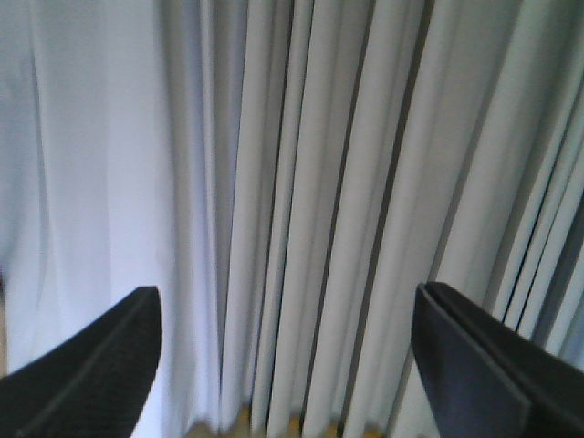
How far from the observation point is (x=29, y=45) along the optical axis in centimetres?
90.7

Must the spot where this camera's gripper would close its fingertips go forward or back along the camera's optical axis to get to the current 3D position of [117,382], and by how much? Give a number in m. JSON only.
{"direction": "back", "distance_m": 0.032}

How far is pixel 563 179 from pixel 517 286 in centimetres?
24.9

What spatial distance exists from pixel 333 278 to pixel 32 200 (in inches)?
28.24

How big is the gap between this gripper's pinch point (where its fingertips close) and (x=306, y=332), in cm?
110.3

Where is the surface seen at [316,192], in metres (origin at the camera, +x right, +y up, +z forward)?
(0.049, 0.029, 1.004)

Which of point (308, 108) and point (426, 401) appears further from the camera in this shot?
point (426, 401)

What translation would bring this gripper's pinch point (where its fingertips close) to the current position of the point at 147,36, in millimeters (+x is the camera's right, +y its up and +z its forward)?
(-275, 345, 733)

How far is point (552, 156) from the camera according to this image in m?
0.941

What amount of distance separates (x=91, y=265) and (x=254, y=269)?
0.371 meters

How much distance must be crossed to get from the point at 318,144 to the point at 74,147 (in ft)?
1.631

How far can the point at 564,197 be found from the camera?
94.1cm

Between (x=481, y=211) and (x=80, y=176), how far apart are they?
0.852 metres

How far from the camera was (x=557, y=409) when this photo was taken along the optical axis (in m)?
0.065

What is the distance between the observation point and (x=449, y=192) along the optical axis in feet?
3.321

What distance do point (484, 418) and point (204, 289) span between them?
1095mm

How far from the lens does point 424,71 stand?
90.7 centimetres

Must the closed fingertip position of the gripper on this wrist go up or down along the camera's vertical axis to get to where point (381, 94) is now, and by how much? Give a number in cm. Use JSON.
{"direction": "up", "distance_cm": 25.3}

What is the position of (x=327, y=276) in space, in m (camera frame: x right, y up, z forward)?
(0.083, -0.180, 1.148)

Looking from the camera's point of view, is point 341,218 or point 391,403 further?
point 391,403

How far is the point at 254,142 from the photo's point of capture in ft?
3.203

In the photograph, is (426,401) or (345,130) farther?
(426,401)

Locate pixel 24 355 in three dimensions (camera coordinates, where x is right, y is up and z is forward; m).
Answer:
(-0.650, -0.362, 1.099)

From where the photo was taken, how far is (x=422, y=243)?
1.057 meters

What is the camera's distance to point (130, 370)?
0.309 feet
